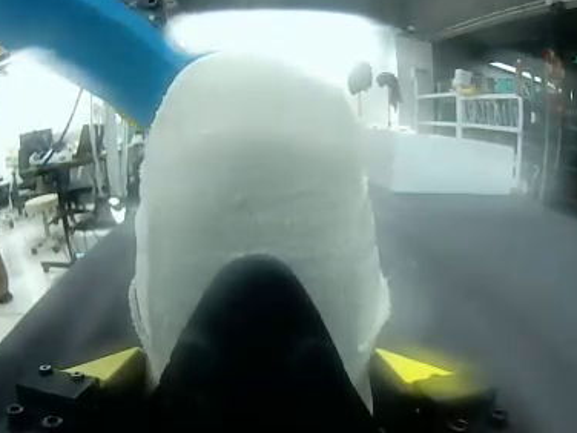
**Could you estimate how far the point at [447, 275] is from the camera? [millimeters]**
About 218 millimeters from the camera.

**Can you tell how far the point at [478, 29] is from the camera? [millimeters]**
It's roughly 3694 millimeters from the lens.

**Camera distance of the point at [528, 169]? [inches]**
About 109.8 inches from the camera.

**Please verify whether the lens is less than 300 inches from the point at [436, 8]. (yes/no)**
yes

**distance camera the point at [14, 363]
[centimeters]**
Maybe 11.1 centimeters.

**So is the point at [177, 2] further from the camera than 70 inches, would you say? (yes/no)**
yes

